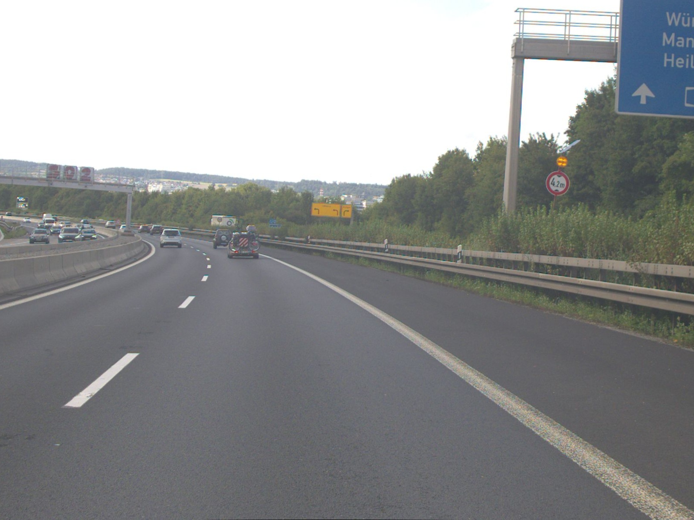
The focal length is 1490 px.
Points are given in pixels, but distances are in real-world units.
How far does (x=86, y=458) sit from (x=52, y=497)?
1.61 m

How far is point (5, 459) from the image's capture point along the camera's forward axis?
10.0 m

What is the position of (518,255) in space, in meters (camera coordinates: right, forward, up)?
(4.55, 39.66, 0.11)

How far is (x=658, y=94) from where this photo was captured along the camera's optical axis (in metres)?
47.6

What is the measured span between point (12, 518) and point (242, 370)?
8752 mm

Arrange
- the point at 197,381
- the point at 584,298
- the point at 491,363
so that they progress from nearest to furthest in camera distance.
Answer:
the point at 197,381, the point at 491,363, the point at 584,298

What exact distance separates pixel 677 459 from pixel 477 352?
8.90 meters

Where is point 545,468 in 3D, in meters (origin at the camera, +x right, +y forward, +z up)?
(1.31, 9.86, -1.37)

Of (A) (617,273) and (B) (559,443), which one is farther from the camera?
(A) (617,273)

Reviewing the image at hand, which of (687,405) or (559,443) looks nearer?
(559,443)

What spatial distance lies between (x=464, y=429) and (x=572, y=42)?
124 ft

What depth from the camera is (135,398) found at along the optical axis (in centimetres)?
1379

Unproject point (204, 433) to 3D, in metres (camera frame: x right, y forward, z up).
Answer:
(-1.11, 11.48, -1.33)

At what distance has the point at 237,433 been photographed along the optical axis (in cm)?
1146

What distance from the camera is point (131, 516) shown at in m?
8.09

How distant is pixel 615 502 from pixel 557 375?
8018 millimetres

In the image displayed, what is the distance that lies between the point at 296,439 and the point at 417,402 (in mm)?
2883

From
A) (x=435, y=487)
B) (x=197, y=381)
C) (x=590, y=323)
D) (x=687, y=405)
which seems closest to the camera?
(x=435, y=487)

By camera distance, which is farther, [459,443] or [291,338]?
[291,338]

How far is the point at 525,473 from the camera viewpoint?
31.8ft

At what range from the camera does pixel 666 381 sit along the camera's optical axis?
15.9 metres

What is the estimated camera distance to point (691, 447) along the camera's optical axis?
10887 millimetres

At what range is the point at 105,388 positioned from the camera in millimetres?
14638
